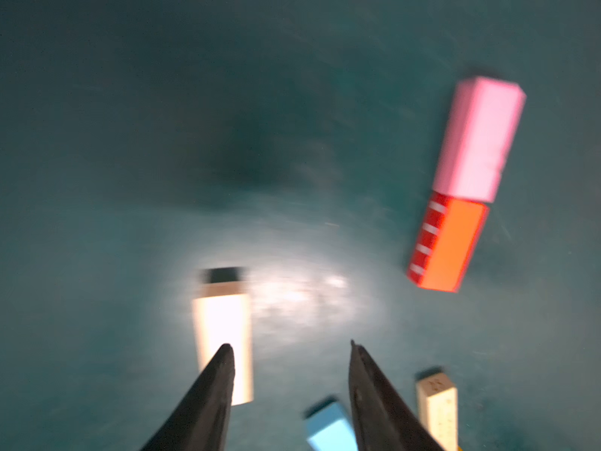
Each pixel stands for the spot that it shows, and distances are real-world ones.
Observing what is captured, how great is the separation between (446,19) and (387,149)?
0.068 m

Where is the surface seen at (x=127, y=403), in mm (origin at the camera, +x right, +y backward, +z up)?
(-110, -159, -106)

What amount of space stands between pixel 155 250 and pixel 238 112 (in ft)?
0.273

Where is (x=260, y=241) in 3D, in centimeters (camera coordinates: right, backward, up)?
(-2.4, -14.7, -0.9)

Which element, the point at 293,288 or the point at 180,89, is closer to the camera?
the point at 180,89

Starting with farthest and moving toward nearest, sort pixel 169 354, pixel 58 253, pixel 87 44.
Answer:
1. pixel 169 354
2. pixel 58 253
3. pixel 87 44

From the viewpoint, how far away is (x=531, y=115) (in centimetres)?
16.0

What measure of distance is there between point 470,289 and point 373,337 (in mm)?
78

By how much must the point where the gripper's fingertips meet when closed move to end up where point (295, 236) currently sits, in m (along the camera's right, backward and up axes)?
(0.000, -0.054, 0.043)

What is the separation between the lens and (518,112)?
0.517 feet

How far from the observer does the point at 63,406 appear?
150 millimetres

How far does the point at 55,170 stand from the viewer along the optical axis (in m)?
0.117

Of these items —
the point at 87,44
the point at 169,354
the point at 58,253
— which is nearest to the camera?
the point at 87,44

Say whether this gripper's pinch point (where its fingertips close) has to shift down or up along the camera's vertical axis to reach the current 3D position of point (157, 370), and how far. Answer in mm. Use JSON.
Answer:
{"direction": "down", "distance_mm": 36}

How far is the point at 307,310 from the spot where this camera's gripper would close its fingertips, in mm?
71

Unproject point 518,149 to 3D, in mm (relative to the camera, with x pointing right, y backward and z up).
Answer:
(139, -165, 46)

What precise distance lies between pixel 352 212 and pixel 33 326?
189 millimetres

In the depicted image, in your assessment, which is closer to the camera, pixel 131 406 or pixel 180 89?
pixel 180 89

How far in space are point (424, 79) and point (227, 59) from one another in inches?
4.18

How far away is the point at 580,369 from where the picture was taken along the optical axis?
0.243 metres

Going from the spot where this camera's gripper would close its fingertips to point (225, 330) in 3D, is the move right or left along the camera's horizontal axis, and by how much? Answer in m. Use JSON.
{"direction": "left", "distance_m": 0.041}

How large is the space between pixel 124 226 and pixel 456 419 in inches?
11.65

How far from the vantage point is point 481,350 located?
20.9 centimetres

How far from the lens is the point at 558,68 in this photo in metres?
0.156

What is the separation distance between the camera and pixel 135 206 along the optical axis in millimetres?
128

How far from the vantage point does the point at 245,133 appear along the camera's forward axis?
0.130m
